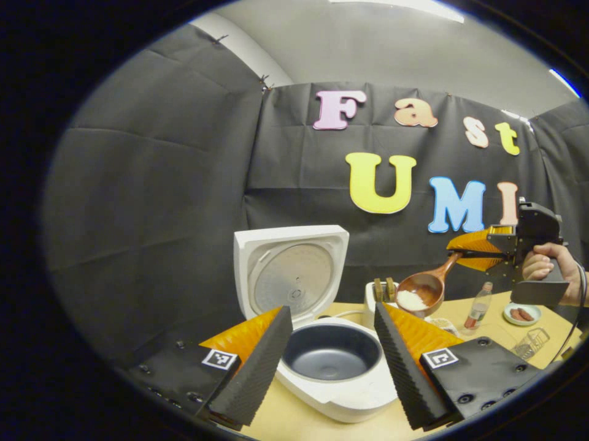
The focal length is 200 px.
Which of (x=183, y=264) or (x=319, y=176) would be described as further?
(x=319, y=176)

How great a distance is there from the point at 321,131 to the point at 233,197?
60.6cm

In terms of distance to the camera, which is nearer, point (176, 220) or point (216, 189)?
point (176, 220)

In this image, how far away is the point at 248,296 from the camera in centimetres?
34.3

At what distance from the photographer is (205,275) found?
79.9 cm

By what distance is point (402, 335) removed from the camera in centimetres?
8.0

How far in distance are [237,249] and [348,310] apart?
0.69m

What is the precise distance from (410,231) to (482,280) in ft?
1.97

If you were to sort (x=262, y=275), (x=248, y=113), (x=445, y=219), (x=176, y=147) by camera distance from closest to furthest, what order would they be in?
(x=262, y=275), (x=176, y=147), (x=445, y=219), (x=248, y=113)

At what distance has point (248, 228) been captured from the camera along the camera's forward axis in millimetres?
1061

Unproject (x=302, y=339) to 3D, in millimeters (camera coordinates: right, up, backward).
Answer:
(3, -332, -400)

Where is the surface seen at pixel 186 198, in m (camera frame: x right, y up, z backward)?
(-0.460, 0.105, -0.728)

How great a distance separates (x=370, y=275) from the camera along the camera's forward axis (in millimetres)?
888

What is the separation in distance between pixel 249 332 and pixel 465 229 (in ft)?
3.64

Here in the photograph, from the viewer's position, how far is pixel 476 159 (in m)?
0.68

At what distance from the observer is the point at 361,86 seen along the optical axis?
890 mm

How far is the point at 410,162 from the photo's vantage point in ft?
2.66

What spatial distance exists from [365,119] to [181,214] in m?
1.04

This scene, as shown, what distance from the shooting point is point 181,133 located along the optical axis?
2.123 ft

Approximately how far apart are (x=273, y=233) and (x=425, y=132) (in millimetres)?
1026

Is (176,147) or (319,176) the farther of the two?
(319,176)

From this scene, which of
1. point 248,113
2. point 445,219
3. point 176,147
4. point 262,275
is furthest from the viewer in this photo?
point 248,113

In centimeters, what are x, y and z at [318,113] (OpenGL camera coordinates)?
(10.3, 69.5, -95.3)
